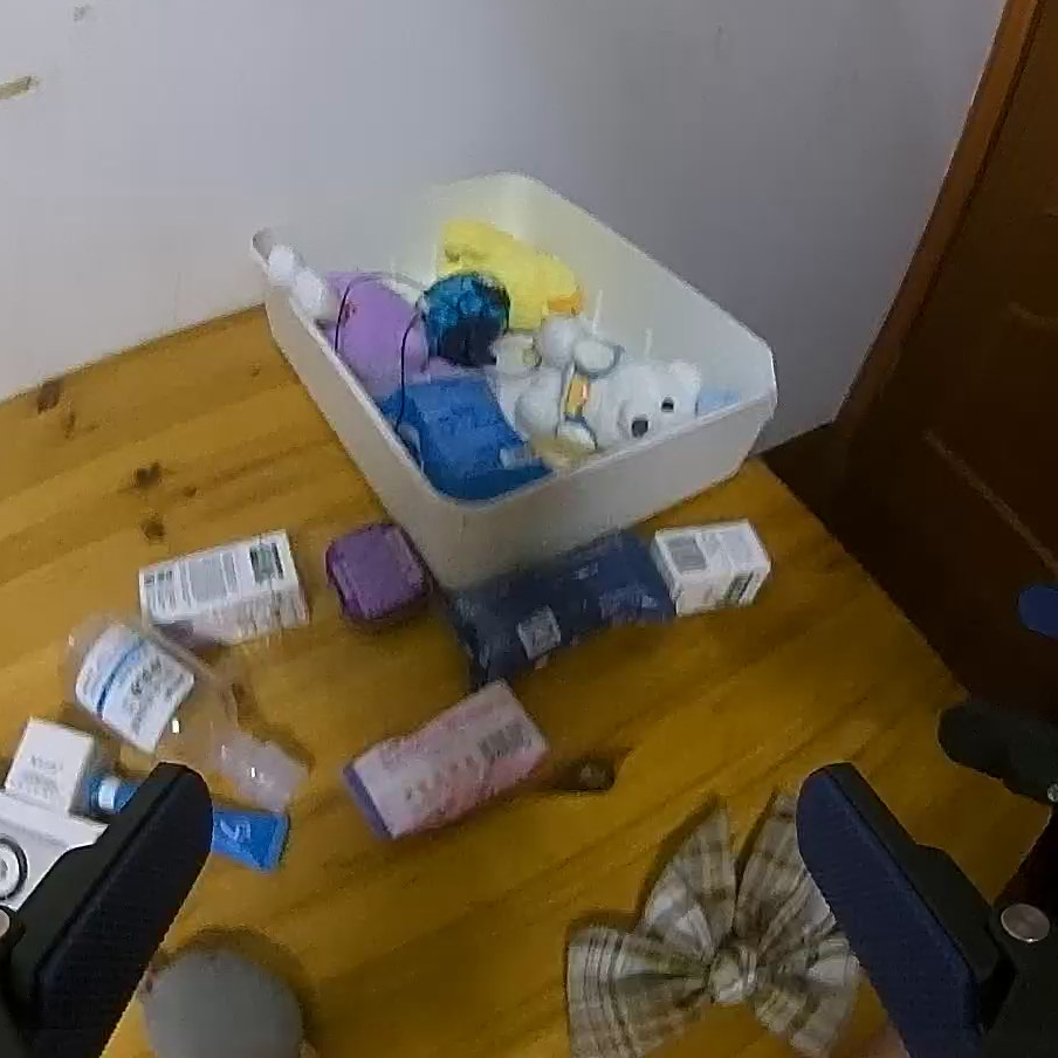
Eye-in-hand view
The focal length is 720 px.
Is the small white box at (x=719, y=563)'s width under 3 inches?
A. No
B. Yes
B
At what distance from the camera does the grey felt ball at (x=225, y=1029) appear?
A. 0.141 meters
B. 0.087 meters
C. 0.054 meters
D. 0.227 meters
D
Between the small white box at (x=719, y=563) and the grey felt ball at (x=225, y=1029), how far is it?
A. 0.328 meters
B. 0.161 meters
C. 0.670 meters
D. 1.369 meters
A
